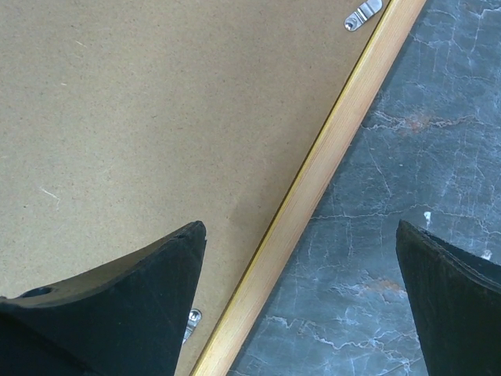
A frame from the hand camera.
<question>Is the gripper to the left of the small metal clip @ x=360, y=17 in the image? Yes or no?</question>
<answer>Yes</answer>
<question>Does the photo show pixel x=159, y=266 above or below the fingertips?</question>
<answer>Below</answer>
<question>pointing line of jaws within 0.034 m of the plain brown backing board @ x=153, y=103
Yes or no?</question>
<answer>No</answer>
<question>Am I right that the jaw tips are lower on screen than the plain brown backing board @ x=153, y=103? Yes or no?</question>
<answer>Yes</answer>
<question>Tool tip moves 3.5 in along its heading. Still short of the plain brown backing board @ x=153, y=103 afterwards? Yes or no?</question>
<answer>No</answer>
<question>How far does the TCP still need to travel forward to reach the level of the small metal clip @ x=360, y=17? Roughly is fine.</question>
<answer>4 in</answer>
